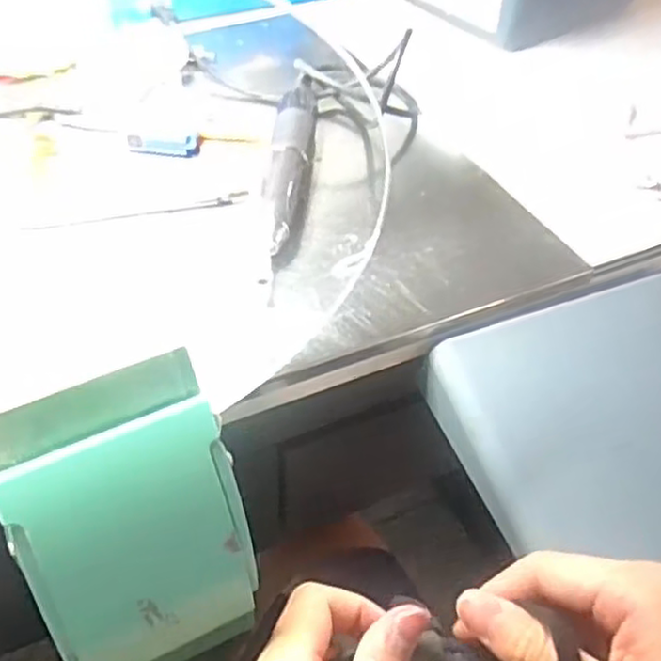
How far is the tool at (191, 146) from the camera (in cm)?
44.9
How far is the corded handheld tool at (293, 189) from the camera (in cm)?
41.1
